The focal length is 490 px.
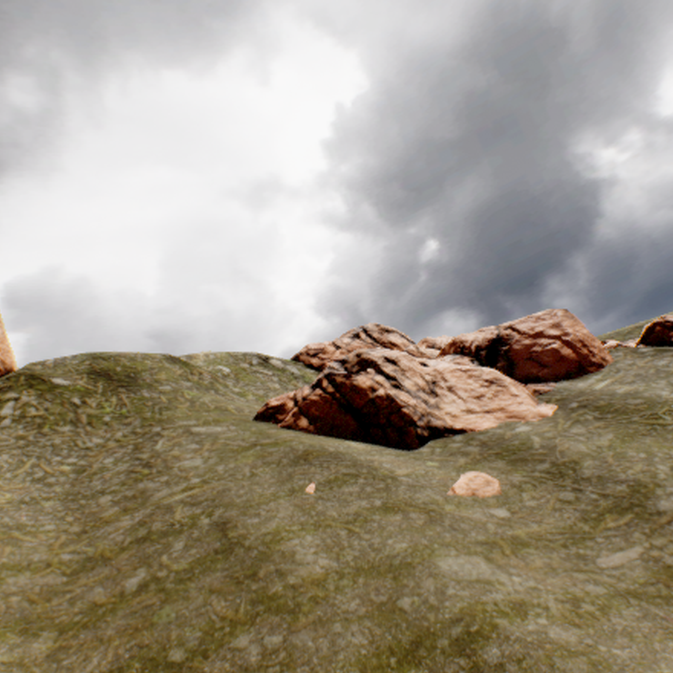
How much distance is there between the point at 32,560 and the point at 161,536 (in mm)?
4518

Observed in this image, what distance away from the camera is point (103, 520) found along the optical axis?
72.5ft

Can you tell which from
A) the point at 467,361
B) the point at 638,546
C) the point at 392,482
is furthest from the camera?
the point at 467,361

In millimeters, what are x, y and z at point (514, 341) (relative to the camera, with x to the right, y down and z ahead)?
(13709, 425, 36672)

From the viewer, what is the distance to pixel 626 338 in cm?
5506

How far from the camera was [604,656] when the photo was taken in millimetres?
11174

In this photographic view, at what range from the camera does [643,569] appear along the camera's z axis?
14740 mm

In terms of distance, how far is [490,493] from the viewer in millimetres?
20643

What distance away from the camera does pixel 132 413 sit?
35.4 m

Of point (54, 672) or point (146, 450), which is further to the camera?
point (146, 450)

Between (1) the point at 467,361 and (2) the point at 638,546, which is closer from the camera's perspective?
(2) the point at 638,546

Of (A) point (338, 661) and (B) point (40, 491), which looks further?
(B) point (40, 491)

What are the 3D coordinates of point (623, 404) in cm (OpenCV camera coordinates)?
(1563, 371, 2591)

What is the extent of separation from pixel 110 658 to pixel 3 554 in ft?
27.7

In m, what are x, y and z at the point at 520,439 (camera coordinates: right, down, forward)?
(9.65, 5.36, 25.20)

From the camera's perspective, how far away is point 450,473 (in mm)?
23130

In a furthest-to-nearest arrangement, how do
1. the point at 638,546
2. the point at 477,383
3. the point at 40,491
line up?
the point at 477,383 > the point at 40,491 > the point at 638,546

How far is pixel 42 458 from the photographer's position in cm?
2952

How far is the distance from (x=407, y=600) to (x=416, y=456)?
12.5 meters

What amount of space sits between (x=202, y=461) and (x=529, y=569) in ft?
57.0

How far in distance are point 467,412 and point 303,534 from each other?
1545 cm

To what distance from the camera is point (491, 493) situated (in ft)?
67.7

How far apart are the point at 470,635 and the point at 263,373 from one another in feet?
130
